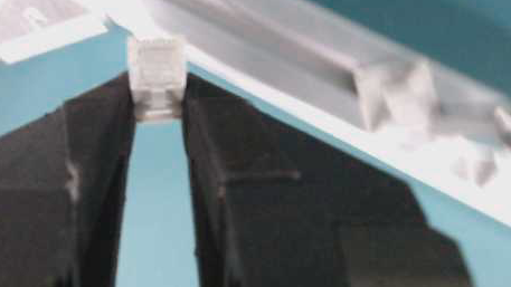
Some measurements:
the small white plug at (155, 79) grip opening: 12 mm
object length the small white plug at (155, 79): 17 mm
